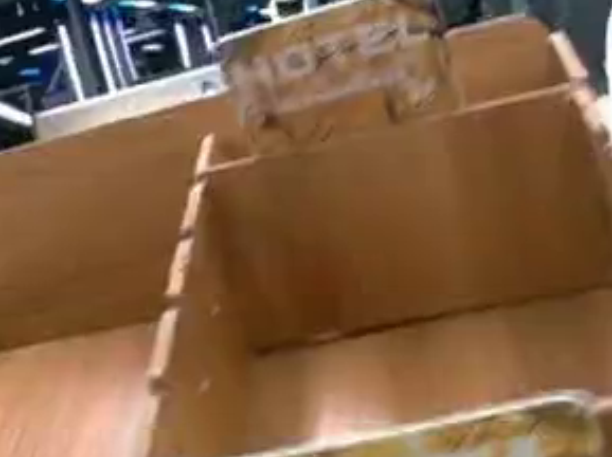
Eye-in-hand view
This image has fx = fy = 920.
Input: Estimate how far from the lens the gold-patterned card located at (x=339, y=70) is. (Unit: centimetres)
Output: around 21.8 centimetres
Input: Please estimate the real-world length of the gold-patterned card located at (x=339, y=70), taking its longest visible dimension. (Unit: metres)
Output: around 0.051 metres
